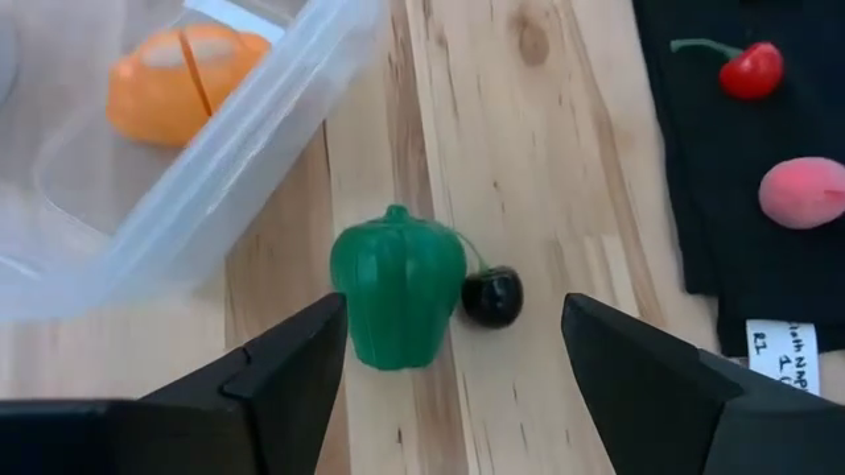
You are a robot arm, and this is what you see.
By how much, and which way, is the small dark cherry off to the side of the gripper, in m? 0.016 metres right
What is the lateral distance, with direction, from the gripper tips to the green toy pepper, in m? 0.019 metres left
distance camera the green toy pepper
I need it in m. 0.141 metres
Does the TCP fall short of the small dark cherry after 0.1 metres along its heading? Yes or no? no
